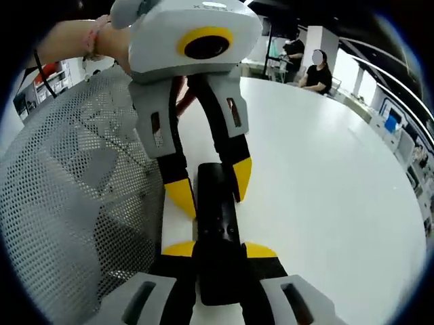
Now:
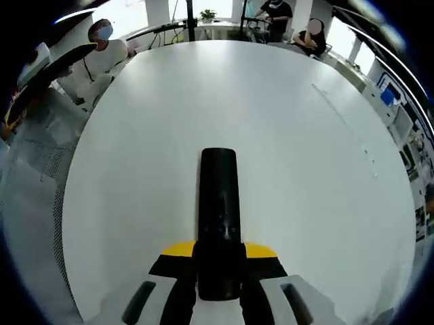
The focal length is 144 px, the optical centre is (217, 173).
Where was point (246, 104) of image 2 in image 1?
[328, 143]
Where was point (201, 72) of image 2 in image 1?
[284, 111]
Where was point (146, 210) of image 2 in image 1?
[312, 214]
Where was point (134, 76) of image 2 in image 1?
hidden
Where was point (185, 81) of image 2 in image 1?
[278, 116]
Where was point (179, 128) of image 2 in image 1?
[303, 154]
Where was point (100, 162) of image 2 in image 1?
hidden
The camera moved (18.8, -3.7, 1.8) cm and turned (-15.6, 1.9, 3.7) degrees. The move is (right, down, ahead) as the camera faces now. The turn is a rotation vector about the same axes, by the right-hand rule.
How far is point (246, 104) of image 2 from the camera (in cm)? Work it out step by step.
In image 1: (328, 143)
Lens distortion: too large to triangulate
Estimated depth: about 20.8 cm
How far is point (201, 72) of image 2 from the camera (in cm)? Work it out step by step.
In image 1: (284, 111)
Lens distortion: too large to triangulate
Estimated depth: about 25.7 cm
